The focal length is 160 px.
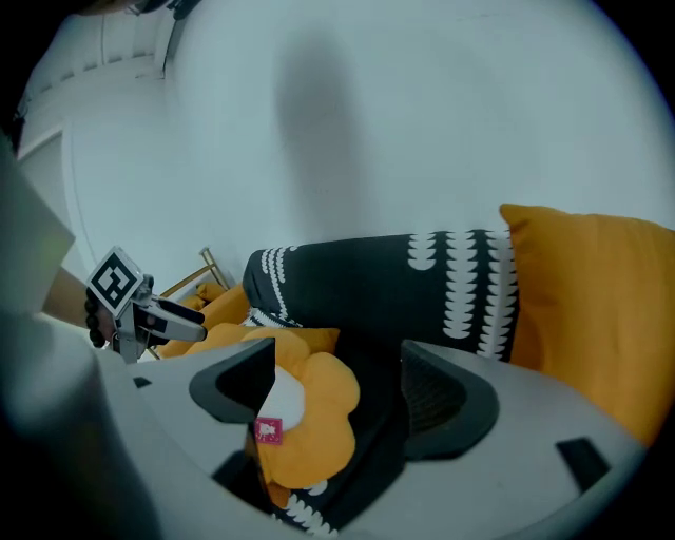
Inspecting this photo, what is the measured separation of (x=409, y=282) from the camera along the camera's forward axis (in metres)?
0.266

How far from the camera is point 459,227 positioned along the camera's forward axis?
232 mm

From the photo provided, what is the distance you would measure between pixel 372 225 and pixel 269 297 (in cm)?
52.1

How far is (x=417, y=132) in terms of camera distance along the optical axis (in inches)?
7.77

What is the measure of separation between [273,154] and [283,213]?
0.181 metres

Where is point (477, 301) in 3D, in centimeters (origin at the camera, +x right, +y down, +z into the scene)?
(21.2, 5.3, 19.8)

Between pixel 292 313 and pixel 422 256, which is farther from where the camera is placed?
pixel 292 313

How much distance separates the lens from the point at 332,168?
0.316 meters

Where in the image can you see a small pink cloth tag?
[267,428]

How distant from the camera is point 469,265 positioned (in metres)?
0.200

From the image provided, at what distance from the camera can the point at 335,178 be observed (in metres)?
0.325

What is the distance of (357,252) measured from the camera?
13.24 inches

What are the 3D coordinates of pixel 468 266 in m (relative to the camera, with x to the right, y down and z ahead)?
(0.194, -0.001, 0.201)

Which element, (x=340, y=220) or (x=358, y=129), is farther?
(x=340, y=220)

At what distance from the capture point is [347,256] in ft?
1.150

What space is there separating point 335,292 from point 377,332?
134 mm

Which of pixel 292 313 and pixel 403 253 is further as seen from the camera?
pixel 292 313

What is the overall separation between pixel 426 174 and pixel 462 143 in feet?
0.251
